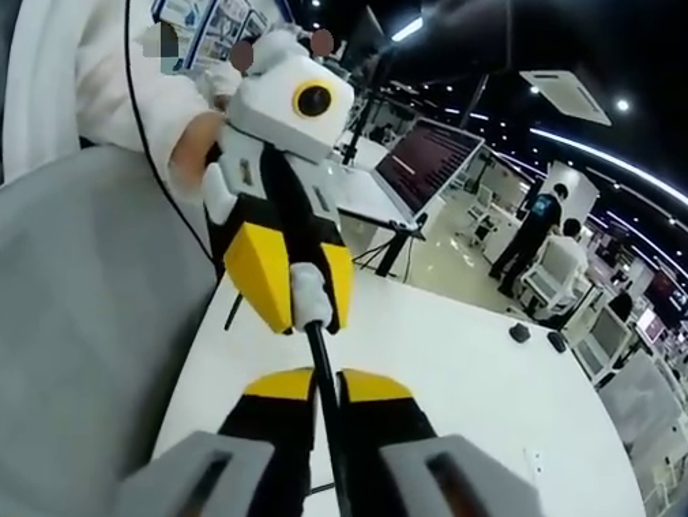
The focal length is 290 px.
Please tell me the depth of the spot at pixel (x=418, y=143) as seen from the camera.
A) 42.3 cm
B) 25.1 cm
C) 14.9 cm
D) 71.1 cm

D

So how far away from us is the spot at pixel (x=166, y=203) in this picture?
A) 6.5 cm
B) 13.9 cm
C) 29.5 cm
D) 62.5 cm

C

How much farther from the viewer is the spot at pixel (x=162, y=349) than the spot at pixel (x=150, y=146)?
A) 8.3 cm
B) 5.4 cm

A

